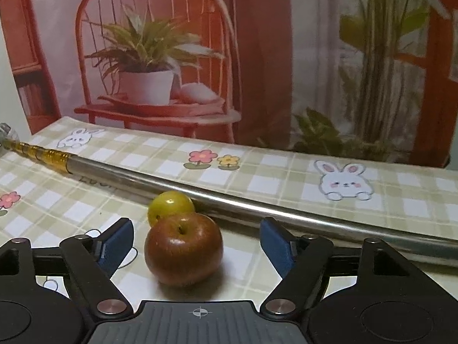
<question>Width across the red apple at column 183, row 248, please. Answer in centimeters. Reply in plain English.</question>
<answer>To grasp the red apple at column 183, row 248, the gripper must open about 6.3 centimeters.</answer>
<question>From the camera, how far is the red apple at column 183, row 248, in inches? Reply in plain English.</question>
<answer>The estimated depth of the red apple at column 183, row 248 from the camera is 8.3 inches.</answer>
